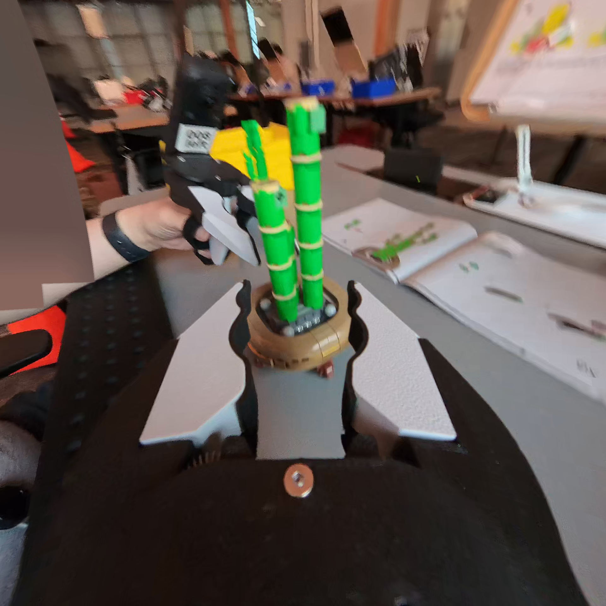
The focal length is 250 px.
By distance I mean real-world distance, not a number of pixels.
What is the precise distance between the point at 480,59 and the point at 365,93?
79.55 inches

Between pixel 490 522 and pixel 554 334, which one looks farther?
pixel 554 334

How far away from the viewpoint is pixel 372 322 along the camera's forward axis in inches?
3.93

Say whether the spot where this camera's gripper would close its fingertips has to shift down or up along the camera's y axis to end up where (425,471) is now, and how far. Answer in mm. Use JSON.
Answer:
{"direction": "down", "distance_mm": 50}

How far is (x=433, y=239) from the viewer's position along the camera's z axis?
0.356 metres

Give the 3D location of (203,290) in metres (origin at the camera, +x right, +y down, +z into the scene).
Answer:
(-0.127, -0.016, 0.325)

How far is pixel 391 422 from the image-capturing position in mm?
64

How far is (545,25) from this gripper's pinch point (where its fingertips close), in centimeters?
48.1

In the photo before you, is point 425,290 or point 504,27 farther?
point 504,27

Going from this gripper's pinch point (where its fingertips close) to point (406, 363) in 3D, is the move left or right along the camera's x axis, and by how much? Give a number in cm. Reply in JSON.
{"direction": "right", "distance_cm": 3.5}

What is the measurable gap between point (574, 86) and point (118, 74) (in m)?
7.414

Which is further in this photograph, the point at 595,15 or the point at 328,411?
the point at 595,15

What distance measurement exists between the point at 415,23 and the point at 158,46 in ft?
16.186

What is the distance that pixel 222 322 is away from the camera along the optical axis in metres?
0.100

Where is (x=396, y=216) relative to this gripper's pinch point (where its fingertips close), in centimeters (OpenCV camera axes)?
(16.2, -13.6, 28.5)

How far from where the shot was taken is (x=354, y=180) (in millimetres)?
595

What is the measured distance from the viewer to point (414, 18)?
4657mm

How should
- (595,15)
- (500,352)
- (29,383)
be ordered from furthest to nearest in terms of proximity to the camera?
(29,383) → (595,15) → (500,352)

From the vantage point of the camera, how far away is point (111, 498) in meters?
0.051

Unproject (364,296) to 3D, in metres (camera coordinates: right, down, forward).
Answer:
(0.028, -0.003, 0.116)

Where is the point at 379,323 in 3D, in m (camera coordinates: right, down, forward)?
(0.030, 0.008, 0.099)

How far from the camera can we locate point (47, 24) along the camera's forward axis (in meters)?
4.286

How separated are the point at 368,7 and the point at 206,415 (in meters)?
7.412

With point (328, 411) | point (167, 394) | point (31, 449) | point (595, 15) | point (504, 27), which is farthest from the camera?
point (504, 27)

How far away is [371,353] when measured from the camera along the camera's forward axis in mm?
85

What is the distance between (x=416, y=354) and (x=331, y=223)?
38.4 cm

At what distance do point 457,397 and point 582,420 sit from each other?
0.196 m
